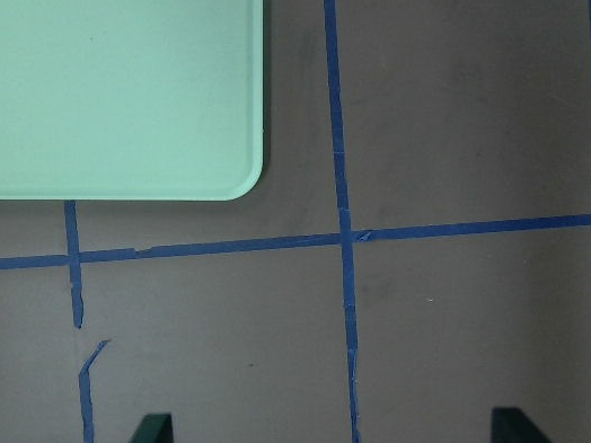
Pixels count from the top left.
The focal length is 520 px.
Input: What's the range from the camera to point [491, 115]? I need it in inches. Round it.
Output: Around 19 in.
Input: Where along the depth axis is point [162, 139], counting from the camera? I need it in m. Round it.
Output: Close to 0.47 m.
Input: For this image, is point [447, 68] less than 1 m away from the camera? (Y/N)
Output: Y.
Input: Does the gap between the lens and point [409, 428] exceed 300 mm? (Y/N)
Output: Y.
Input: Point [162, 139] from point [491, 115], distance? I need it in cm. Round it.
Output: I'd say 30 cm.
